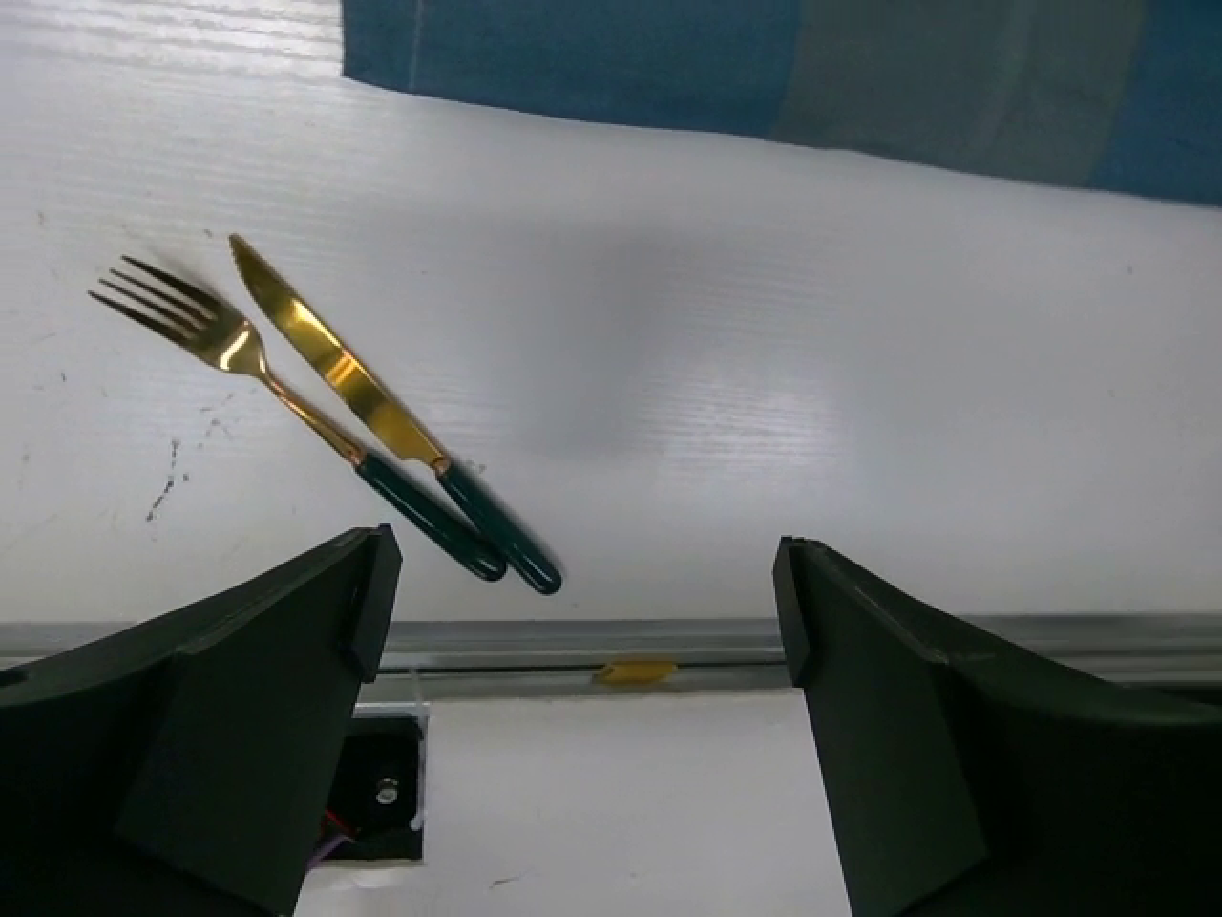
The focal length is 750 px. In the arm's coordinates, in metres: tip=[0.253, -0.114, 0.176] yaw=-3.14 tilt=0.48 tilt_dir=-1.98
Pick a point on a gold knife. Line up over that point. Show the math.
Gold knife: pixel (281, 304)
Going straight down, the gripper lands at: (512, 327)
Gap right in the image ≈ -0.085 m
Gap up in the image ≈ 0.013 m
Image right, in the arm's axes = (cos(yaw), sin(yaw)) = (cos(-3.14), sin(-3.14)) = (-1.000, -0.002)
Image up, in the arm's axes = (-sin(yaw), cos(yaw)) = (0.002, -1.000)
Move = gap right × image right + gap up × image up = -0.085 × (-1.000, -0.002) + 0.013 × (0.002, -1.000) = (0.085, -0.013) m
Target = tip + move = (0.253, -0.114) + (0.085, -0.013) = (0.338, -0.127) m
Distance to move = √(0.085² + (-0.013)²) = 0.086 m
Lined up before moving (within 0.02 m)? 0.086 ≥ 0.02, so no
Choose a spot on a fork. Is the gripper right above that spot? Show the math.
Fork: pixel (176, 310)
Going straight down, the gripper lands at: (512, 327)
Gap right in the image ≈ -0.121 m
Gap up in the image ≈ 0.013 m
Image right, in the arm's axes = (cos(yaw), sin(yaw)) = (cos(-3.14), sin(-3.14)) = (-1.000, -0.002)
Image up, in the arm's axes = (-sin(yaw), cos(yaw)) = (0.002, -1.000)
Move = gap right × image right + gap up × image up = -0.121 × (-1.000, -0.002) + 0.013 × (0.002, -1.000) = (0.121, -0.013) m
Target = tip + move = (0.253, -0.114) + (0.121, -0.013) = (0.374, -0.127) m
Distance to move = √(0.121² + (-0.013)²) = 0.122 m
Lined up (within 0.02 m)? 0.122 ≥ 0.02, so no
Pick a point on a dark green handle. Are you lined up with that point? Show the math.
Dark green handle: pixel (405, 495)
Going straight down, the gripper lands at: (512, 327)
Gap right in the image ≈ -0.049 m
Gap up in the image ≈ -0.068 m
Image right, in the arm's axes = (cos(yaw), sin(yaw)) = (cos(-3.14), sin(-3.14)) = (-1.000, -0.002)
Image up, in the arm's axes = (-sin(yaw), cos(yaw)) = (0.002, -1.000)
Move = gap right × image right + gap up × image up = -0.049 × (-1.000, -0.002) + (-0.068) × (0.002, -1.000) = (0.049, 0.068) m
Target = tip + move = (0.253, -0.114) + (0.049, 0.068) = (0.302, -0.046) m
Distance to move = √(0.049² + 0.068²) = 0.084 m
Lined up (within 0.02 m)? 0.084 ≥ 0.02, so no
